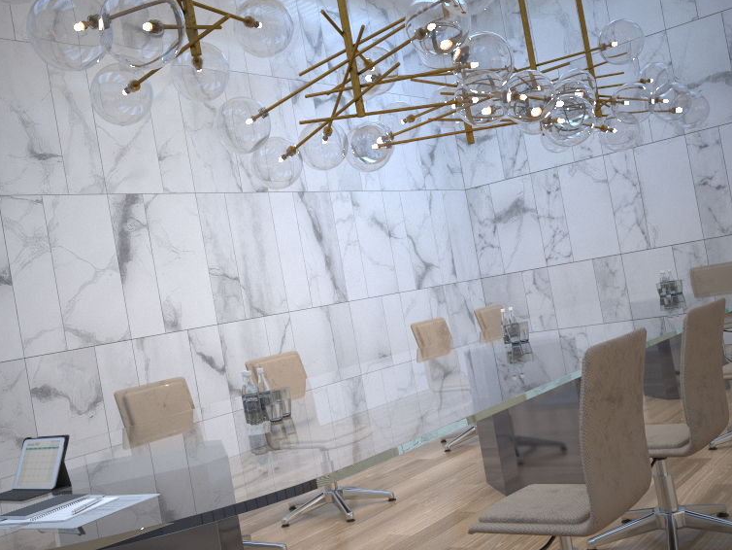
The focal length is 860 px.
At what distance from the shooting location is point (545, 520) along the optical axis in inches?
110

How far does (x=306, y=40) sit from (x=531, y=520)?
783 centimetres

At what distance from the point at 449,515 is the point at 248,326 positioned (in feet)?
13.2

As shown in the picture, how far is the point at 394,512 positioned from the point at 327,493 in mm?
473

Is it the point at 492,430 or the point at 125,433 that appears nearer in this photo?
the point at 125,433

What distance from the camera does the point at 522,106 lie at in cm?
448

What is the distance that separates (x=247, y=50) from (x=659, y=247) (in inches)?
304

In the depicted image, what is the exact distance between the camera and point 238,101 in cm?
421

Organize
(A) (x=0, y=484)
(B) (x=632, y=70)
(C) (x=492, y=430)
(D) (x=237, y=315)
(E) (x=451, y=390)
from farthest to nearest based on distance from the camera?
(B) (x=632, y=70) → (D) (x=237, y=315) → (C) (x=492, y=430) → (E) (x=451, y=390) → (A) (x=0, y=484)

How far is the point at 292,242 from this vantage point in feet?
29.6

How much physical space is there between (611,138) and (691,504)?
9.92 feet

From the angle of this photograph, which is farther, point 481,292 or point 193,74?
point 481,292

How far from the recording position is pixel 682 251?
1036 centimetres

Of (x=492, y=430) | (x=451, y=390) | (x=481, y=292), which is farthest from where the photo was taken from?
(x=481, y=292)

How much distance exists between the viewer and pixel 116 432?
396cm

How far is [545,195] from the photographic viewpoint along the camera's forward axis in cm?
1134

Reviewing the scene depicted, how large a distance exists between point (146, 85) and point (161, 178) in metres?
3.98

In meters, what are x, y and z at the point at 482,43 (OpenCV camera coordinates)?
(0.52, -1.05, 3.93)

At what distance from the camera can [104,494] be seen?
2404 millimetres

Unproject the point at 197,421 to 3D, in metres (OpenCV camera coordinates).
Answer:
(-0.77, 0.66, 3.88)

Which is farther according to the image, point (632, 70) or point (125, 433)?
point (632, 70)

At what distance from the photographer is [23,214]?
6.60 metres

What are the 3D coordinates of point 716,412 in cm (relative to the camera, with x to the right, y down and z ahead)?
(145, 57, 361)
